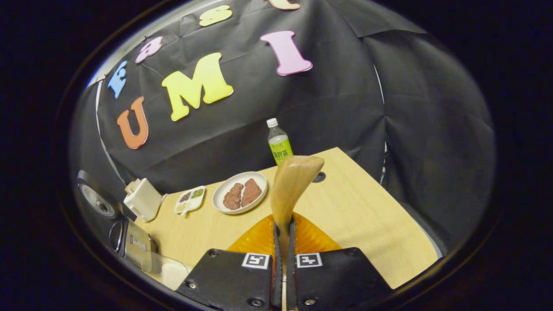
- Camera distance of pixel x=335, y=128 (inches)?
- 25.9 inches.
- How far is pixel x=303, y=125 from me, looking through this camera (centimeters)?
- 64.3 centimeters.
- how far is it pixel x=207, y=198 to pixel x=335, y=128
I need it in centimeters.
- 68.1 centimeters.
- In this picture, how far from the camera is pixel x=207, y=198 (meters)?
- 0.500 meters.
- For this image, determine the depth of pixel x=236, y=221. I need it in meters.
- 0.352 meters.
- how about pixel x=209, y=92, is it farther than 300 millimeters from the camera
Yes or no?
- Yes.
